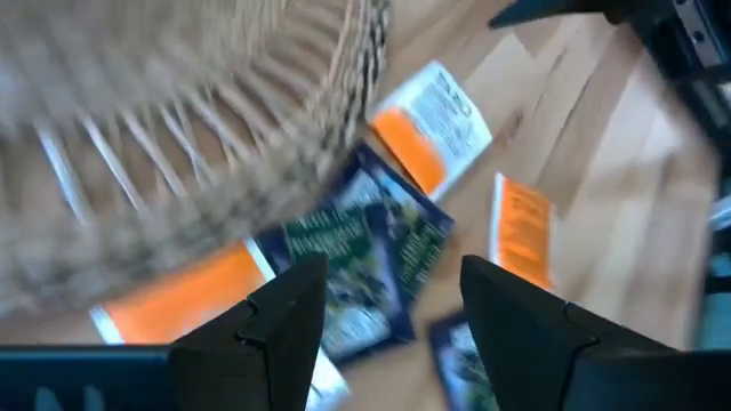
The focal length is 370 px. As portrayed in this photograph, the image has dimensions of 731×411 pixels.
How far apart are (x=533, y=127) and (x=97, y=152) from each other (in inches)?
11.09

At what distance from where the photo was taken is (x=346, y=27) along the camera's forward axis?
0.714ft

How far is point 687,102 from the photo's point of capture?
1.477ft

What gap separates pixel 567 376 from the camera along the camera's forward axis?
0.201ft

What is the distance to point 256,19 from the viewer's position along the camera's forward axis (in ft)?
0.626

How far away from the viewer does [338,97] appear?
203 millimetres

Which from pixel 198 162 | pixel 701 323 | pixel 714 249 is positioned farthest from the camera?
pixel 714 249

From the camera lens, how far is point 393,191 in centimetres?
21.0

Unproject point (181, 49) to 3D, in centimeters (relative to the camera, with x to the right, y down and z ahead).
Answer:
(-8.6, -7.3, 16.8)

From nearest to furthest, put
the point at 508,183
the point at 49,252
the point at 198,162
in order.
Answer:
1. the point at 49,252
2. the point at 198,162
3. the point at 508,183

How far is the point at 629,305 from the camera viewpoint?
302 millimetres

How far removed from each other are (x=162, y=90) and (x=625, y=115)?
1.346ft

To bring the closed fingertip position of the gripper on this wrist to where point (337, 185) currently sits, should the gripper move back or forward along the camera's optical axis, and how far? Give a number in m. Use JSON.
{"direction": "forward", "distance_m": 0.084}

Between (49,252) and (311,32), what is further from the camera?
(311,32)

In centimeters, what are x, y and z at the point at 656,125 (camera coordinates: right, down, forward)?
(31.6, -9.2, 40.2)

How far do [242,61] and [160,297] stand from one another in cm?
11.6

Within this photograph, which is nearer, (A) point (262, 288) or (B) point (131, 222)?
(A) point (262, 288)

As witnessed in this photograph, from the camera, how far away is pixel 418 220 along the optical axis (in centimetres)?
21.3

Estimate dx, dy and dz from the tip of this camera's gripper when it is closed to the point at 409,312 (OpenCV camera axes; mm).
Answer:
(12, 36, 86)

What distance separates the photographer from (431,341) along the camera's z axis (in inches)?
7.94

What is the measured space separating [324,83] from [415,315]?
13.6 centimetres

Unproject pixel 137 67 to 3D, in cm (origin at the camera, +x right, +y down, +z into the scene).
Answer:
(-9.9, -6.1, 15.8)

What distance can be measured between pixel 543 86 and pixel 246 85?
0.247 m

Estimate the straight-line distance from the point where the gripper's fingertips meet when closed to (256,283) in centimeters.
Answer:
8.1

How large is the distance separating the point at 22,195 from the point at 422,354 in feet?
0.611

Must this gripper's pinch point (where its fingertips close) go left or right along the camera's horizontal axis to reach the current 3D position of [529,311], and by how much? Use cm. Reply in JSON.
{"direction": "right", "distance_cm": 2.1}

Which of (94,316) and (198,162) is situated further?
(198,162)
